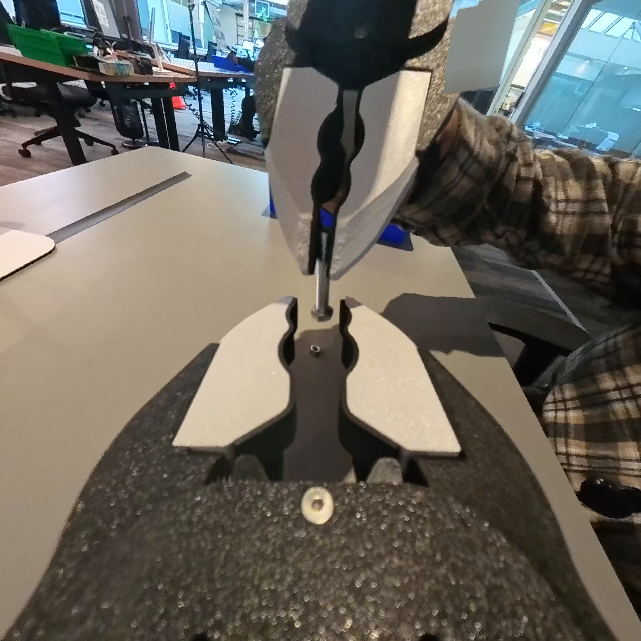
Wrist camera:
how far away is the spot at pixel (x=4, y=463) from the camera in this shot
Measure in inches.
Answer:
approximately 6.7 in
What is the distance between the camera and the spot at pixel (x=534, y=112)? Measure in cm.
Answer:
approximately 324.0 cm
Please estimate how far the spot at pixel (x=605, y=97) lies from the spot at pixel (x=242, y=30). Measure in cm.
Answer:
approximately 526.5 cm
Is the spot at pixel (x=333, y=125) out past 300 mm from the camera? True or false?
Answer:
false
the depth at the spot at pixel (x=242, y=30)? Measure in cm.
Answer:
approximately 452.8 cm
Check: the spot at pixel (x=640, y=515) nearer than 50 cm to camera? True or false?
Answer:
true
